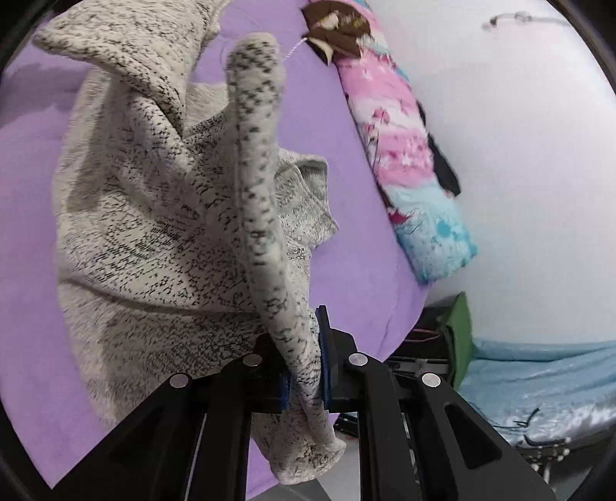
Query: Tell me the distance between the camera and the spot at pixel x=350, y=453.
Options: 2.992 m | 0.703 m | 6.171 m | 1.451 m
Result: 0.703 m
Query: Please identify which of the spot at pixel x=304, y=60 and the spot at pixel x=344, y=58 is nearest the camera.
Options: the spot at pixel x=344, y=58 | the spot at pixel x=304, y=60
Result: the spot at pixel x=304, y=60
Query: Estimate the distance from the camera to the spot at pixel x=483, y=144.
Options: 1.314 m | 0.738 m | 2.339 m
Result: 0.738 m
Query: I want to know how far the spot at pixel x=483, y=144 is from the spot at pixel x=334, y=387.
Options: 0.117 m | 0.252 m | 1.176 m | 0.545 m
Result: 1.176 m
